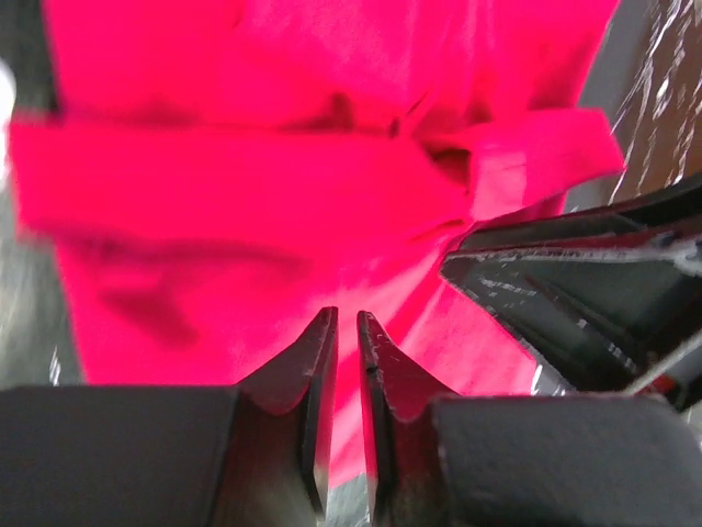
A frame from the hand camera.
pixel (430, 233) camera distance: 0.172 m
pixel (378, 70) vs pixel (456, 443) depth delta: 0.109 m
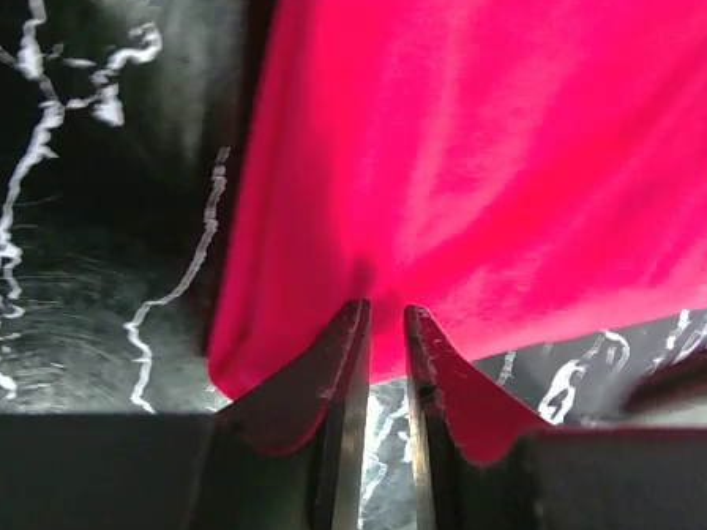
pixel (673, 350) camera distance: 0.333 m
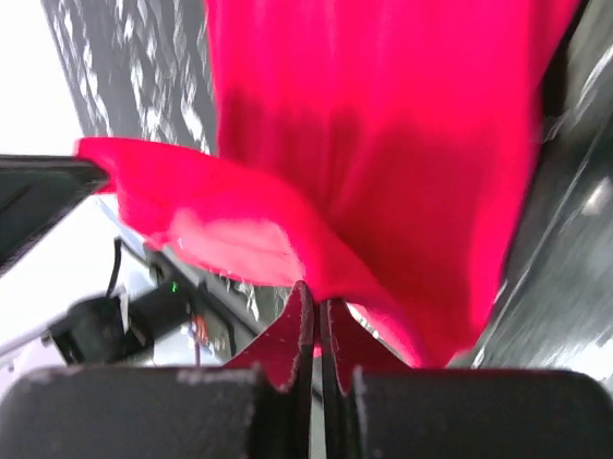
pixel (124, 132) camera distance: 0.480 m
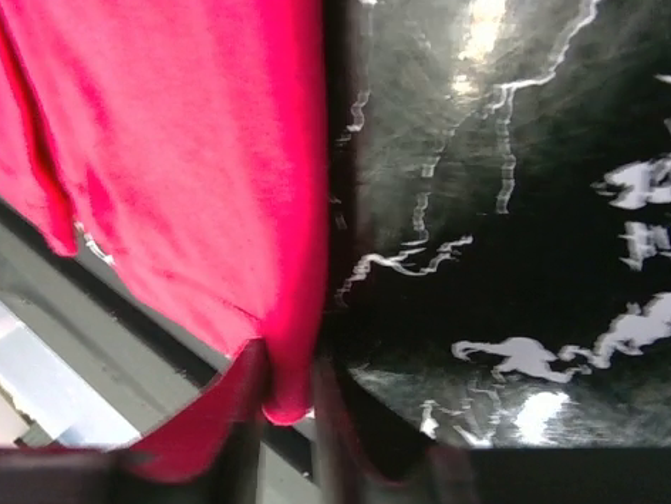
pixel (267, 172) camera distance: 0.111 m
